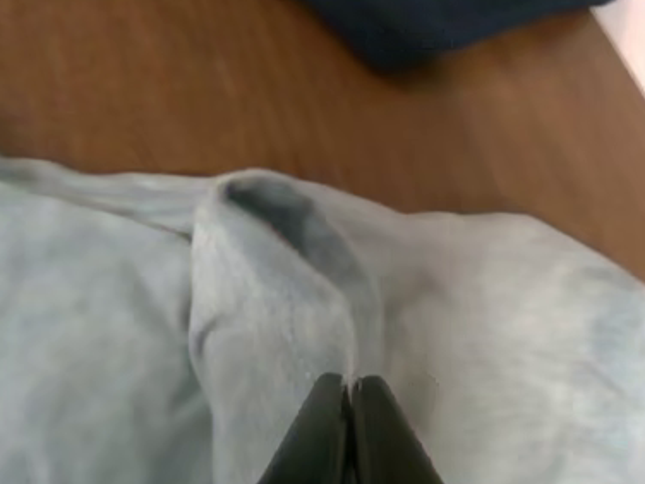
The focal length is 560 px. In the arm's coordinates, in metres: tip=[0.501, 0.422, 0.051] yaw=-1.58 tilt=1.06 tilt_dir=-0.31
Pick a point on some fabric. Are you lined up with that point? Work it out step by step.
Fabric: pixel (81, 328)
Where the gripper would land, going straight down: (258, 439)
Gap right in the picture ≈ -0.043 m
Gap up in the picture ≈ 0.021 m
Picture right, in the arm's axes = (cos(yaw), sin(yaw)) = (cos(-1.58), sin(-1.58)) = (-0.009, -1.000)
Picture up, in the arm's axes = (-sin(yaw), cos(yaw)) = (1.000, -0.009)
Move = gap right * picture right + gap up * picture up = -0.043 * (-0.009, -1.000) + 0.021 * (1.000, -0.009) = (0.021, 0.043) m
New position = tip + move = (0.501, 0.422) + (0.021, 0.043) = (0.522, 0.465) m
Length of the move = sqrt(0.021^2 + 0.043^2) = 0.048 m
Lined up (within 0.02 m)? 0.048 >= 0.02, so no
